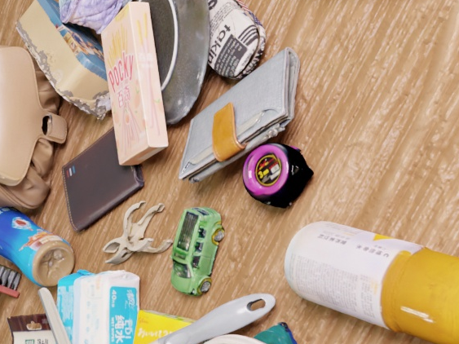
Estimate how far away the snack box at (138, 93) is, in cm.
80.8
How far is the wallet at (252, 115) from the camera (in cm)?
70.8
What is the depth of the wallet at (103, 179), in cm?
89.8
